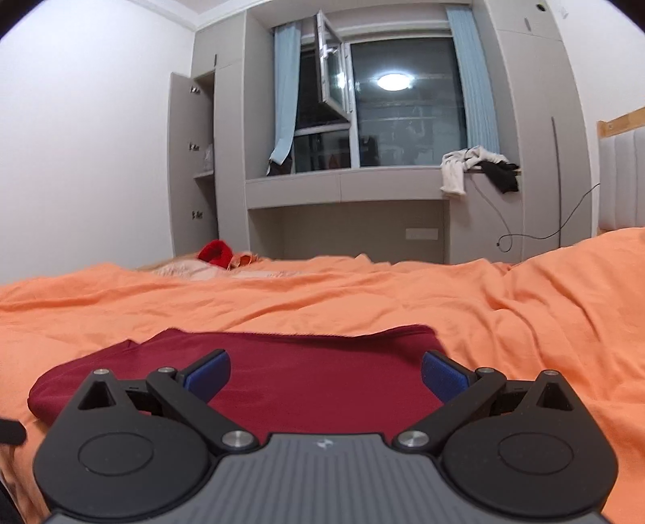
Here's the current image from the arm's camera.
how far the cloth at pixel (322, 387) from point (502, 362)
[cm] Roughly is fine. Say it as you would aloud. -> Twenty-one centimetres
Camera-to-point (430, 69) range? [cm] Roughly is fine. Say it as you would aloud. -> Two hundred twenty centimetres
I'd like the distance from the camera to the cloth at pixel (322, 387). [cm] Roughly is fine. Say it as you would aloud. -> Twenty-eight centimetres
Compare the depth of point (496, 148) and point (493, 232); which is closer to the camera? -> Point (493, 232)
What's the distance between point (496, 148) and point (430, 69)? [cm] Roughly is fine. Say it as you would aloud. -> One hundred eleven centimetres
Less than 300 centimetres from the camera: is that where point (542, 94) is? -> Yes
